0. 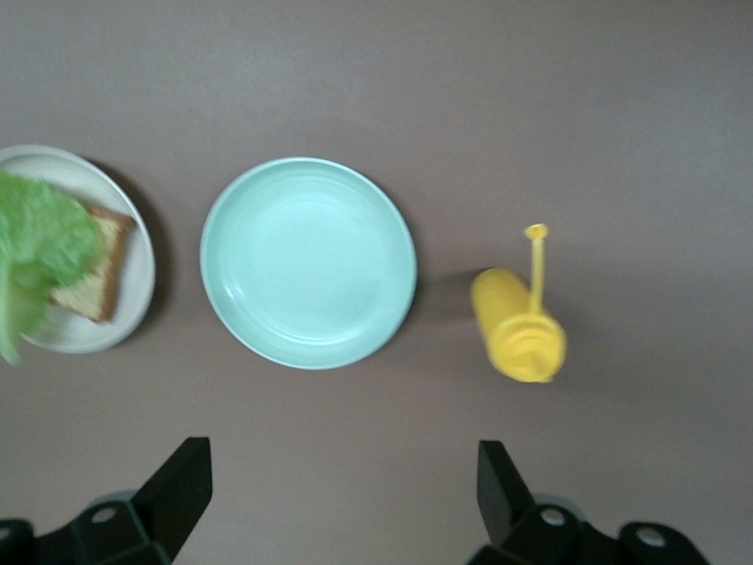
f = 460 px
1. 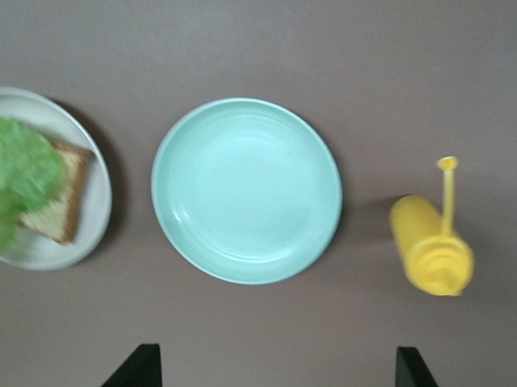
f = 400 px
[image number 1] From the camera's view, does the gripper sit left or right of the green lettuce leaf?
Right.
